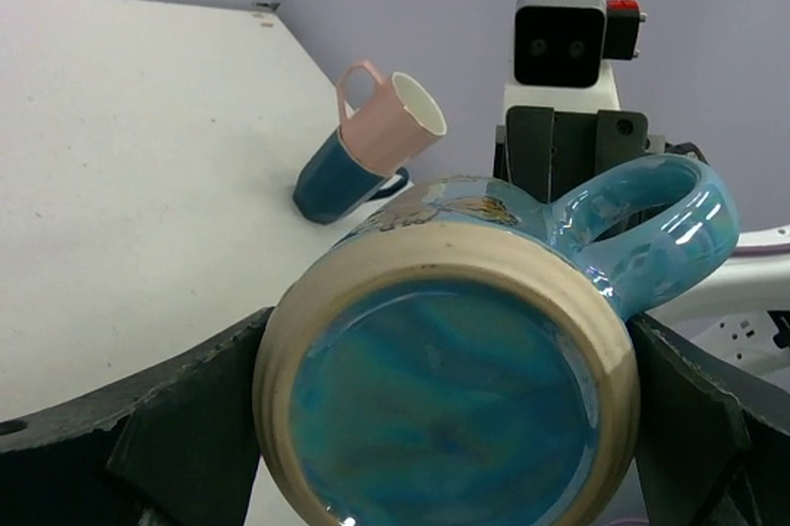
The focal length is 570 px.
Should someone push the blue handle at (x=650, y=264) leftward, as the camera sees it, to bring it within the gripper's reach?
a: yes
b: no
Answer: a
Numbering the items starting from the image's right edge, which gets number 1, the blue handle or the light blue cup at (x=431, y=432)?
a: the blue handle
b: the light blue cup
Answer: a
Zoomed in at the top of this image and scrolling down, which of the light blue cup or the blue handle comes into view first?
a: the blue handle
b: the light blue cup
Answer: a
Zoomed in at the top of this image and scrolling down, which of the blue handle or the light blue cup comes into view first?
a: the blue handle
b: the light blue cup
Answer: a
